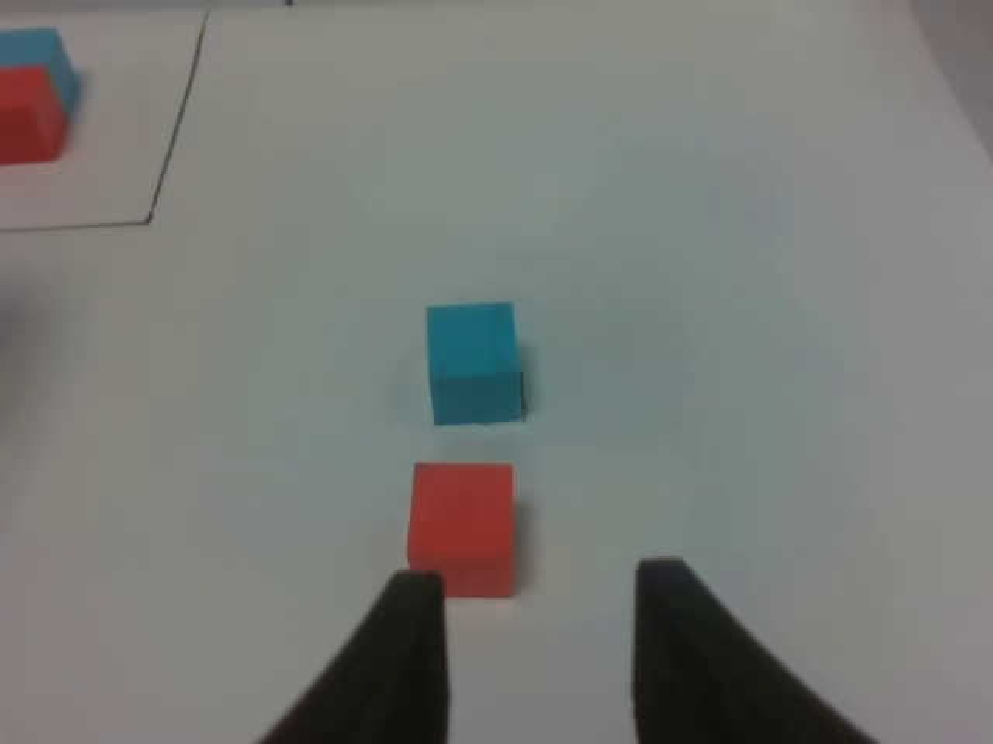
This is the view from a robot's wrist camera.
In this image, how far are the gripper's fingertips from the small matte blue cube at pixel (x=474, y=363)? Roughly is fine.
About 0.30 meters
remaining end effector advance to the red block at pixel (x=460, y=538)? Roughly is fine.
About 0.21 meters
Left or right of the gripper: the red block at pixel (x=460, y=538)?
Left
